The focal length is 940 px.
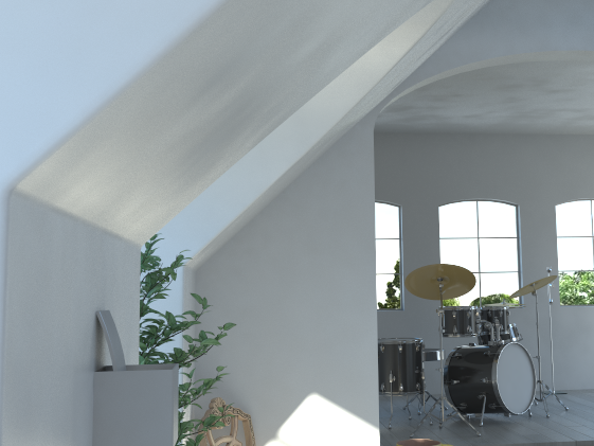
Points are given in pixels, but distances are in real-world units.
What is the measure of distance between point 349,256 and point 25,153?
4.46 metres

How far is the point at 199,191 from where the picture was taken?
2260mm

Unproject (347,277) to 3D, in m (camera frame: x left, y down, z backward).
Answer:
(-0.29, 0.31, -5.39)

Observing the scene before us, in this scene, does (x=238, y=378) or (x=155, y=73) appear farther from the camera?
(x=238, y=378)

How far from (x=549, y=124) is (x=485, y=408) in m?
3.47

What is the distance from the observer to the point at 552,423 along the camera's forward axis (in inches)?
321

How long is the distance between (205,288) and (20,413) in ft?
14.1

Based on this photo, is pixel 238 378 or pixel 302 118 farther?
pixel 238 378

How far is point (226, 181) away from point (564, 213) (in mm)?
7576

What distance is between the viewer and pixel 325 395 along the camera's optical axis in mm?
5338

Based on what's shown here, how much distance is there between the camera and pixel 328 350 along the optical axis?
17.6 feet

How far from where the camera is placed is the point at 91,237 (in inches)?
60.4

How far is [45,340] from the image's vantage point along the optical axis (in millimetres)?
1179

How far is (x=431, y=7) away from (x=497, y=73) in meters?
4.41

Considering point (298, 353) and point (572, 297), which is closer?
point (298, 353)

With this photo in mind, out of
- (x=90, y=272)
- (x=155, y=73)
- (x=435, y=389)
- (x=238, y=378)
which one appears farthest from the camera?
(x=435, y=389)

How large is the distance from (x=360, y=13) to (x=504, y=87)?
262 inches

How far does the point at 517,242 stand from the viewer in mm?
10808

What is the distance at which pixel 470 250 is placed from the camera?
10.8 metres

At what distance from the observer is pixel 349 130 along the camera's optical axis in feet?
17.9

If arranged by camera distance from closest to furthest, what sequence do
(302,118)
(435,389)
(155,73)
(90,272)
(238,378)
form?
(155,73), (90,272), (302,118), (238,378), (435,389)

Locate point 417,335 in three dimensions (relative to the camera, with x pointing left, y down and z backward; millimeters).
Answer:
(-1356, 1254, -10574)

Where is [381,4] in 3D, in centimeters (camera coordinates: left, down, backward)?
(-18, -46, -194)
